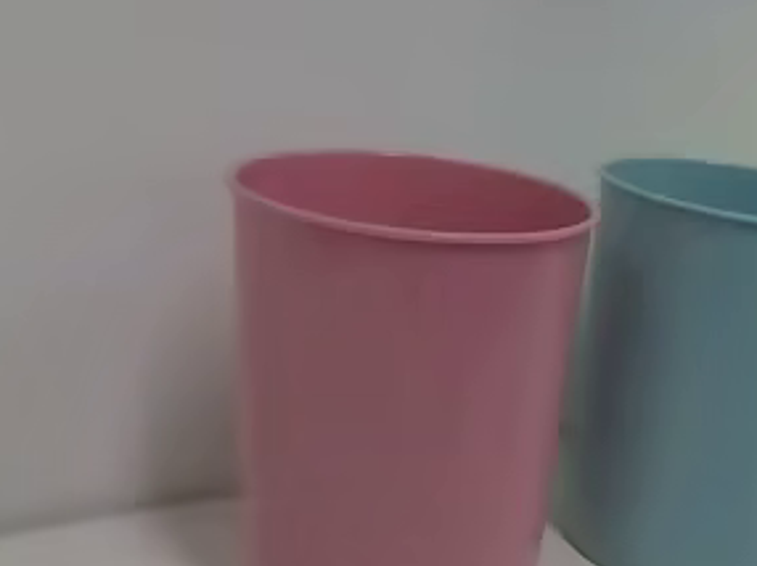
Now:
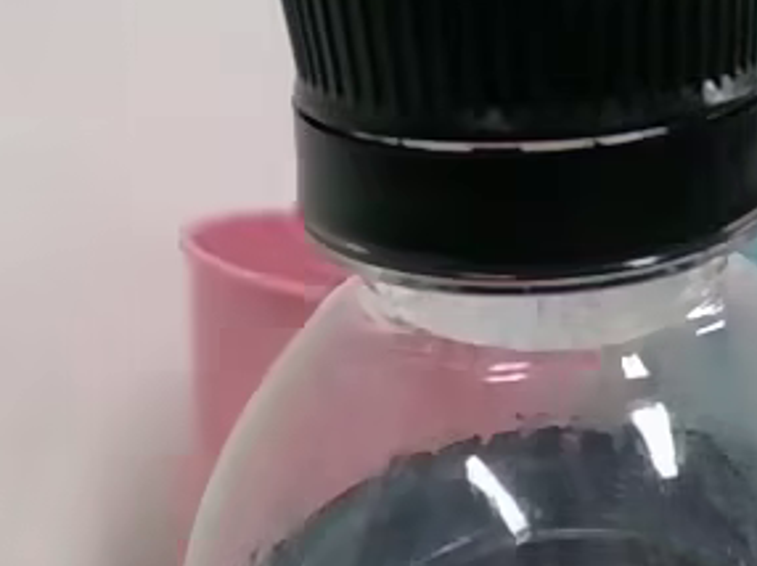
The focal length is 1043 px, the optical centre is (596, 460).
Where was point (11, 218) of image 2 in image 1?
[62, 165]
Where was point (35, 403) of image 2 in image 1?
[87, 327]
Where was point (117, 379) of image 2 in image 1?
[156, 304]
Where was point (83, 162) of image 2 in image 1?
[120, 114]
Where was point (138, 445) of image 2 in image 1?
[175, 362]
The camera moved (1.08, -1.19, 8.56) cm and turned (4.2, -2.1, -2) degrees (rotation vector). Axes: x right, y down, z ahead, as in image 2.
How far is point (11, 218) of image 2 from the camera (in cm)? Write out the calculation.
In image 1: (62, 165)
Lens distortion: small
Corrected for the turn = (62, 165) rotated by (-4.2, 2.1, 2) degrees = (127, 233)
Disparity in x = 127 - 11 = 116 px
Pixels from centre = 127 - 596 = -469 px
Depth = (focal length * move right - pixels from centre * move ahead) / disparity = (1043 * 1.08 - (-469) * 8.56) / 116 = (1126.44 - (-4014.64)) / 116 = 5141.08 / 116 = 44.3 cm
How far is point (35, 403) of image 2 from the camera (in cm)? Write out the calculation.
In image 1: (87, 327)
Lens distortion: small
Corrected for the turn = (87, 327) rotated by (-4.2, 2.1, 2) degrees = (140, 389)
Disparity in x = 140 - 35 = 105 px
Pixels from centre = 140 - 596 = -456 px
Depth = (focal length * move right - pixels from centre * move ahead) / disparity = (1043 * 1.08 - (-456) * 8.56) / 105 = (1126.44 - (-3903.36)) / 105 = 5029.8 / 105 = 47.9 cm
